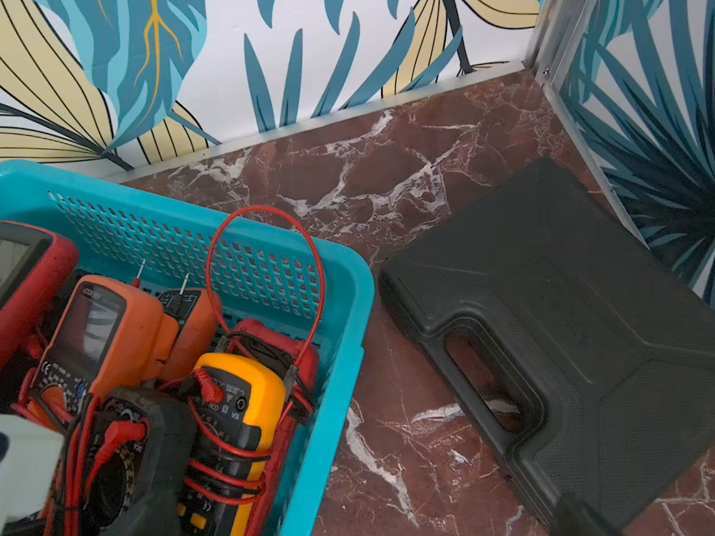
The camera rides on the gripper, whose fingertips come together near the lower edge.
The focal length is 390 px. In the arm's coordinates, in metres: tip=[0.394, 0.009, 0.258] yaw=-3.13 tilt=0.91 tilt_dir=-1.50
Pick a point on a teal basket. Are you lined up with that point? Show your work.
Teal basket: pixel (122, 225)
Where the gripper would land if lowered vertically: (380, 499)
Gap right in the image ≈ -0.222 m
Gap up in the image ≈ 0.200 m
Image right, in the arm's axes = (cos(yaw), sin(yaw)) = (cos(-3.13), sin(-3.13)) = (-1.000, -0.012)
Image up, in the arm's axes = (-sin(yaw), cos(yaw)) = (0.012, -1.000)
Move = gap right · image right + gap up · image up = -0.222 · (-1.000, -0.012) + 0.200 · (0.012, -1.000) = (0.224, -0.197) m
Target = tip + move = (0.394, 0.009) + (0.224, -0.197) = (0.618, -0.188) m
Length of the move = √(0.224² + (-0.197)²) = 0.298 m
Lined up (within 0.02 m)? 0.298 ≥ 0.02, so no
